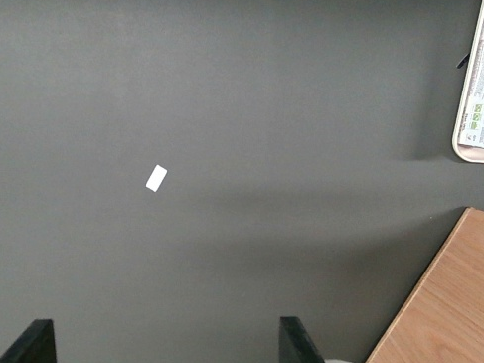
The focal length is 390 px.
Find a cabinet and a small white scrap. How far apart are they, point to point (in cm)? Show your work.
Cabinet: at (453, 311), depth ≈ 52.7 cm
Small white scrap: at (157, 179), depth ≈ 56.5 cm
Difference in the image plane ≈ 45.0 cm
Depth difference = 56.5 − 52.7 = 3.8 cm
Distance = √(difference in the image plane² + depth difference²) = √(45.0² + 3.8²) = 45.2 cm
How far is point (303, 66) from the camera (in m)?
0.522
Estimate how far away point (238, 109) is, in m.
0.538
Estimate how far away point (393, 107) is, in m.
0.535
